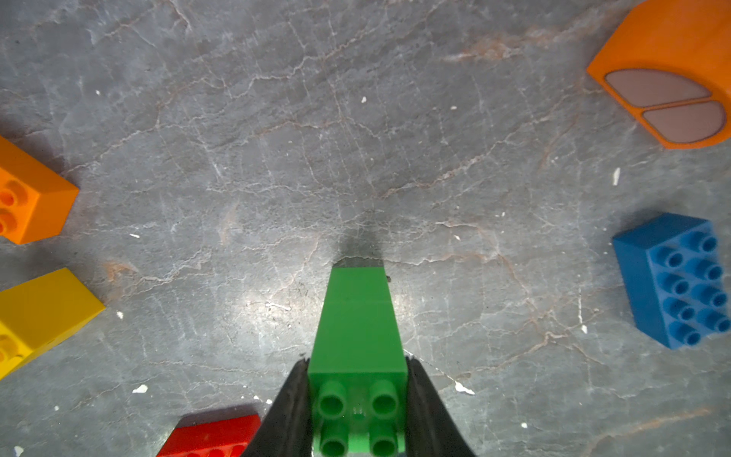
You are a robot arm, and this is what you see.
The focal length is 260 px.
Identify whether the soft pale glare at [269, 304] is left or right of the gripper in the image. Answer: left
Distance from the jaw tips to the soft pale glare at [269, 304] along the approach axis? Answer: 60 mm
